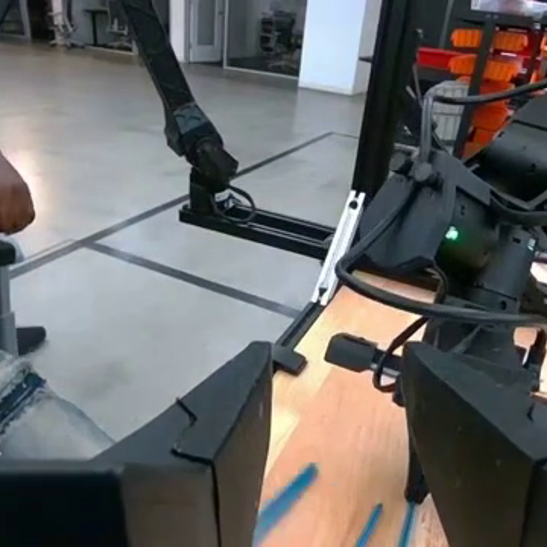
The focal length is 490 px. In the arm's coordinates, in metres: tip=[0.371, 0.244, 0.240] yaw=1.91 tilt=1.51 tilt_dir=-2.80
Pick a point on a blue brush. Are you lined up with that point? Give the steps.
Blue brush: at (287, 496)
Spot straight below the gripper: below the image
Offset right in the image ≈ 0.002 m
Offset up in the image ≈ 0.161 m
Image right, in the arm's axes = (cos(yaw), sin(yaw)) = (cos(1.91), sin(1.91)) = (-0.333, 0.943)
Image up, in the arm's axes = (-sin(yaw), cos(yaw)) = (-0.943, -0.333)
Move = offset right × image right + offset up × image up = 0.002 × (-0.333, 0.943) + 0.161 × (-0.943, -0.333) = (-0.152, -0.052) m
New position = tip + move = (0.371, 0.244) + (-0.152, -0.052) = (0.219, 0.192) m
Distance to move = √((-0.152)² + (-0.052)²) = 0.161 m
Lined up (within 0.02 m)? 0.161 ≥ 0.02, so no
